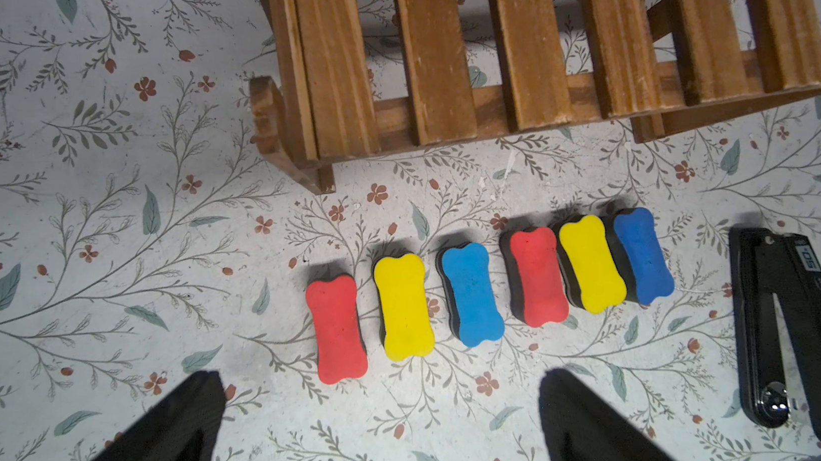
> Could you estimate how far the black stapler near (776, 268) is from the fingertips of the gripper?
About 37.4cm straight-line.
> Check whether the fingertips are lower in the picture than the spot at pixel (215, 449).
No.
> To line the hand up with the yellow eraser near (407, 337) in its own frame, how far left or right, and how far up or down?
You'd move 2.4cm right and 11.0cm down.
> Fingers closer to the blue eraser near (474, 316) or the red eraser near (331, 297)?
My pick is the red eraser.
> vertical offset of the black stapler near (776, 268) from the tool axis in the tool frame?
It's 8.5cm down.
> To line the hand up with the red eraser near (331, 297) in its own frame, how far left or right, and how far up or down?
Move the gripper 3.2cm left and 8.4cm down.
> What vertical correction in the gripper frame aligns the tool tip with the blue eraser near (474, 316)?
The gripper should go 10.2cm down.
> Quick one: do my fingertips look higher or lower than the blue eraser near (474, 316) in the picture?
The fingertips are lower in the picture.
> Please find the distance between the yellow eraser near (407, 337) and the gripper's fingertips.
About 16.1cm straight-line.
